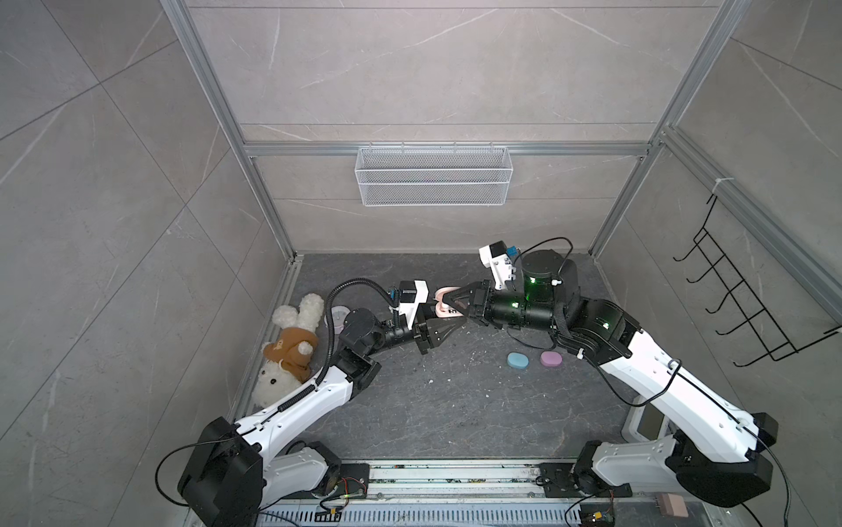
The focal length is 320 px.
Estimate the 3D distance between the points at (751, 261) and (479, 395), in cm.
68.2
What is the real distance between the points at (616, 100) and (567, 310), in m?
0.743
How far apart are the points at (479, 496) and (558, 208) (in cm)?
89.9
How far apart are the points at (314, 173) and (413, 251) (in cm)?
44.4
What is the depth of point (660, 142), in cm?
90.0
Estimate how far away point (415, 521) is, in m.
0.706
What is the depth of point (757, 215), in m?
0.633
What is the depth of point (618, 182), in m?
1.043
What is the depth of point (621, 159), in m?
0.989
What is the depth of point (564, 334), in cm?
43.8
